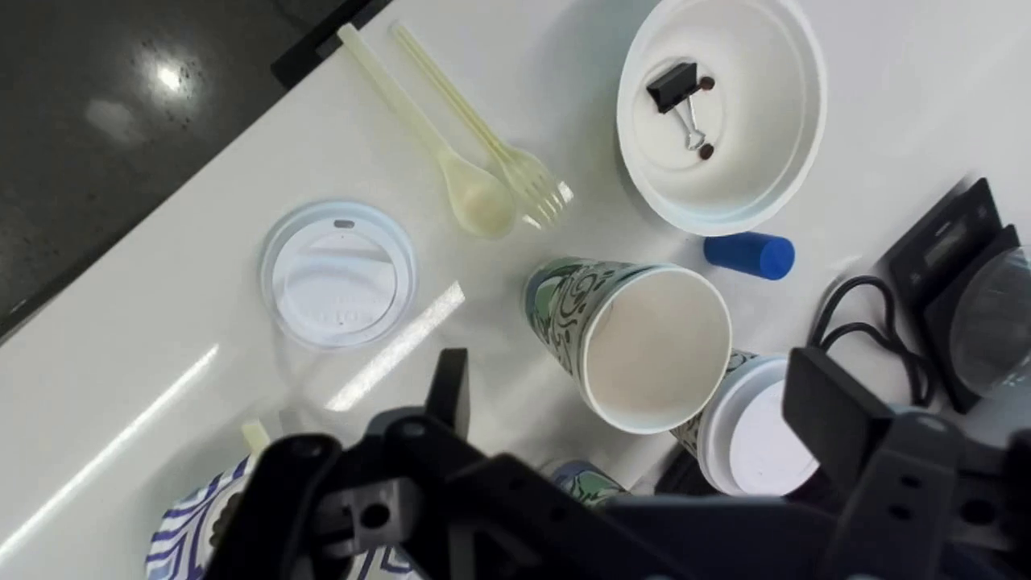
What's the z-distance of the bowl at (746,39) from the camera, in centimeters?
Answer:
40.2 cm.
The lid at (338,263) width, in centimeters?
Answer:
8.7 cm.
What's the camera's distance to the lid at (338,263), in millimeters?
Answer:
337 mm.
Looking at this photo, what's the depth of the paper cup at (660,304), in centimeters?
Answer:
30.8 cm.
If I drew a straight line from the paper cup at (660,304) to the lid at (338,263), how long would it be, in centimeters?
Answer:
18.1 cm.
